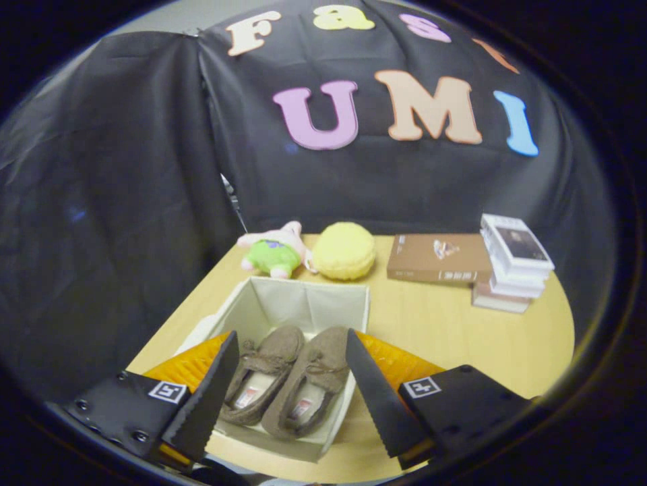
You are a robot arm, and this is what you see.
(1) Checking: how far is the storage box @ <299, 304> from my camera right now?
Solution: Roughly 13.5in
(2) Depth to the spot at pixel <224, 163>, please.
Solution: Roughly 32.0in
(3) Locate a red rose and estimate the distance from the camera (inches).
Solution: Can't see any red rose
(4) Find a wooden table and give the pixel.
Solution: <465, 337>
